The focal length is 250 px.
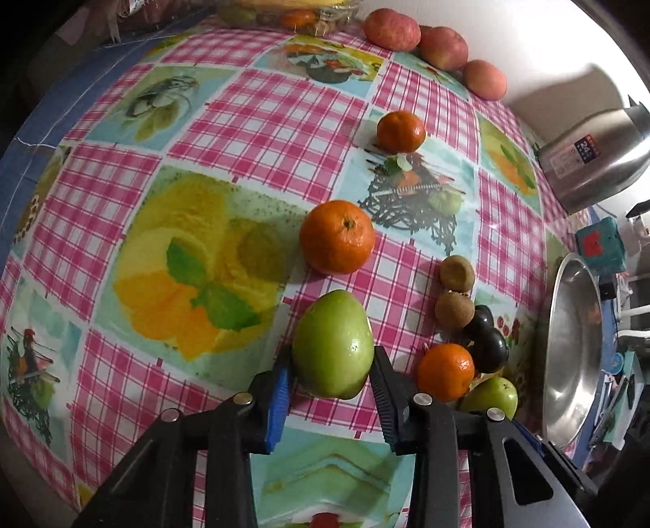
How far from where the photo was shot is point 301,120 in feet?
0.53

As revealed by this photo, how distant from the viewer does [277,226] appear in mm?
143

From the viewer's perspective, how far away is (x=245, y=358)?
0.414 feet

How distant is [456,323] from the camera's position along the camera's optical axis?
5.56 inches

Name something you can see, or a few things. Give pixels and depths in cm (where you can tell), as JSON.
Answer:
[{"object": "steel kettle", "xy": [593, 156]}, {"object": "green fruit", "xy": [333, 345], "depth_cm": 9.5}]

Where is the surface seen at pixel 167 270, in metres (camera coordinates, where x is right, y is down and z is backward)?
(-0.095, -0.009, -0.123)

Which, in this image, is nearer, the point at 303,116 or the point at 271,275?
the point at 271,275

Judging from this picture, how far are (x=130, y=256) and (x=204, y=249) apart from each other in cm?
5.2

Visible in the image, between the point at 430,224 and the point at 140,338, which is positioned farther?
the point at 430,224

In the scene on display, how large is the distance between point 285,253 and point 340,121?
0.12 meters

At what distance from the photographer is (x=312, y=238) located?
119mm

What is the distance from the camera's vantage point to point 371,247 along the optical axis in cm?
12.8

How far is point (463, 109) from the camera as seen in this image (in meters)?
0.21

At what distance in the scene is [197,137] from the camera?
14.0 cm

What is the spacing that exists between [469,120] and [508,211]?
121 millimetres

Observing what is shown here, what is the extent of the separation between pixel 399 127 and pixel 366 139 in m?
0.03

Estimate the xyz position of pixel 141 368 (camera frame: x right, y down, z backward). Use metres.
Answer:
(-0.109, 0.047, -0.109)

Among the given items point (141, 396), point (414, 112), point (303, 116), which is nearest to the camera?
point (141, 396)
